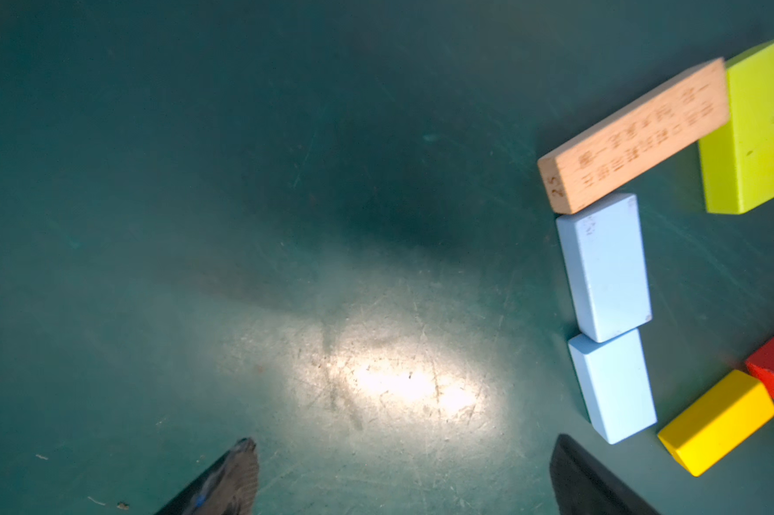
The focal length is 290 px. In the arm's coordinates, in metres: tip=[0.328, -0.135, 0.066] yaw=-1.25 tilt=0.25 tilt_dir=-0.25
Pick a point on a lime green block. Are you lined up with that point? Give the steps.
Lime green block: at (750, 151)
Going straight down, the gripper lands at: (392, 344)
Offset right in the image ≈ 0.153 m
Offset up in the image ≈ 0.084 m
Image right, in the arm's axes = (cos(yaw), sin(yaw)) = (cos(-1.25), sin(-1.25)) = (0.315, -0.949)
Image up, in the arm's axes = (-sin(yaw), cos(yaw)) = (0.949, 0.315)
Move = offset right · image right + offset up · image up = 0.153 · (0.315, -0.949) + 0.084 · (0.949, 0.315) = (0.128, -0.119) m
Target = tip + move = (0.328, -0.135) + (0.128, -0.119) = (0.456, -0.254) m
Distance to move = √(0.128² + (-0.119)²) = 0.175 m
Lined up (within 0.02 m)? 0.175 ≥ 0.02, so no
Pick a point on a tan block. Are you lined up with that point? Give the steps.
Tan block: at (683, 111)
Going straight down, the gripper lands at: (392, 344)
Offset right in the image ≈ 0.117 m
Offset up in the image ≈ 0.098 m
Image right, in the arm's axes = (cos(yaw), sin(yaw)) = (cos(-1.25), sin(-1.25)) = (0.315, -0.949)
Image up, in the arm's axes = (-sin(yaw), cos(yaw)) = (0.949, 0.315)
Move = offset right · image right + offset up · image up = 0.117 · (0.315, -0.949) + 0.098 · (0.949, 0.315) = (0.130, -0.080) m
Target = tip + move = (0.328, -0.135) + (0.130, -0.080) = (0.458, -0.215) m
Distance to move = √(0.130² + (-0.080)²) = 0.153 m
Lined up (within 0.02 m)? 0.153 ≥ 0.02, so no
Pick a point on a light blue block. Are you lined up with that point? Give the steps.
Light blue block: at (598, 233)
Going straight down, the gripper lands at: (392, 344)
Offset right in the image ≈ 0.089 m
Offset up in the image ≈ 0.052 m
Image right, in the arm's axes = (cos(yaw), sin(yaw)) = (cos(-1.25), sin(-1.25)) = (0.315, -0.949)
Image up, in the arm's axes = (-sin(yaw), cos(yaw)) = (0.949, 0.315)
Move = offset right · image right + offset up · image up = 0.089 · (0.315, -0.949) + 0.052 · (0.949, 0.315) = (0.077, -0.068) m
Target = tip + move = (0.328, -0.135) + (0.077, -0.068) = (0.405, -0.203) m
Distance to move = √(0.077² + (-0.068)²) = 0.103 m
Lined up (within 0.02 m)? 0.103 ≥ 0.02, so no
